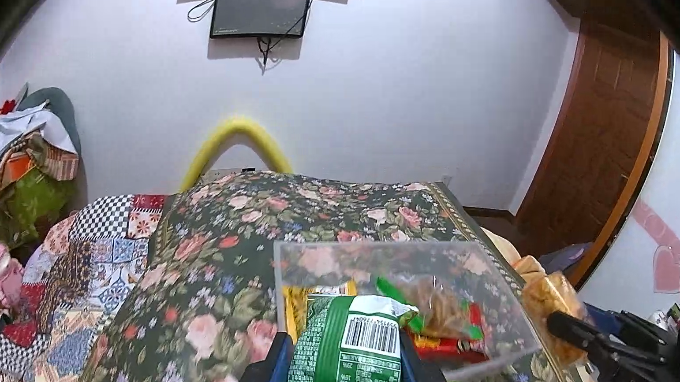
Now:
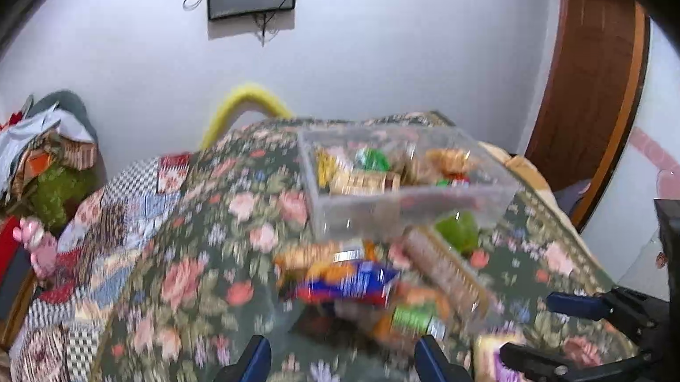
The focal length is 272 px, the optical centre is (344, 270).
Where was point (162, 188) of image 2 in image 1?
[132, 232]
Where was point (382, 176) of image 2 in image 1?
hidden
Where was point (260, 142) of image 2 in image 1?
[235, 219]
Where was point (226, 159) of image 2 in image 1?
[194, 233]
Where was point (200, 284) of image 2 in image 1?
out of view
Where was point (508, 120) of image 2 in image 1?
[506, 176]
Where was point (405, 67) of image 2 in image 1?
[409, 114]
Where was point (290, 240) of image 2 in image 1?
out of view
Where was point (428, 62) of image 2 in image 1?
[433, 112]
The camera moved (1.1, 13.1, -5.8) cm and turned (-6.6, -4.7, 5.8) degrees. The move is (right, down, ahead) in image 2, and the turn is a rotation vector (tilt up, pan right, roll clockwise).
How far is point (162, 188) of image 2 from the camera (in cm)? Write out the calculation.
Same point in image 1: (132, 232)
Lens distortion: too large to triangulate
Depth ≈ 64.8 cm
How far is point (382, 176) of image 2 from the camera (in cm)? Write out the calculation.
Same point in image 1: hidden, so can't triangulate
Depth ≈ 27.4 cm
